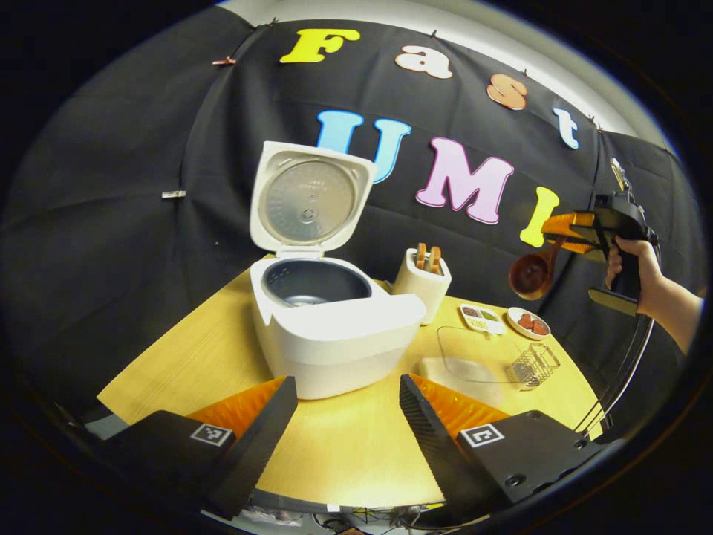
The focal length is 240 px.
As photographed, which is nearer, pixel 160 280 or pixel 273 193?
pixel 273 193

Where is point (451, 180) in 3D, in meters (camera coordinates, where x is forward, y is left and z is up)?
(0.745, -0.338, 0.348)

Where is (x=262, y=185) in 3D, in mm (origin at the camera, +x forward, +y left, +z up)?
(385, 169, 171)

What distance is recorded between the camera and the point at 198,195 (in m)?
0.73

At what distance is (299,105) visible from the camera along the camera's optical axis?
0.66 metres

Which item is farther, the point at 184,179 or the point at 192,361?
the point at 184,179

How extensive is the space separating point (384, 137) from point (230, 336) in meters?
0.81

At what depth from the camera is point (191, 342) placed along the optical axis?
36.3 centimetres

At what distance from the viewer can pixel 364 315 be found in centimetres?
29.0

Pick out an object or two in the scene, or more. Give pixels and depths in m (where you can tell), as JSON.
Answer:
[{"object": "open rice cooker", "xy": [324, 316], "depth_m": 0.273}, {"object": "wooden spoon", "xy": [532, 272]}, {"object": "wire holder", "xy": [532, 364]}]

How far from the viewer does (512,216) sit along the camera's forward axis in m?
0.77

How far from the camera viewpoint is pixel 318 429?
270mm

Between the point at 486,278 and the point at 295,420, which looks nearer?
the point at 295,420

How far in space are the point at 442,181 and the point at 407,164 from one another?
14.0 cm

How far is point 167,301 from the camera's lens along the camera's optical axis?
0.74 metres

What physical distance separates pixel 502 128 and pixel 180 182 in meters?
1.25

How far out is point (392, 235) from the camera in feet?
2.70

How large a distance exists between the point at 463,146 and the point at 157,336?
4.757 feet
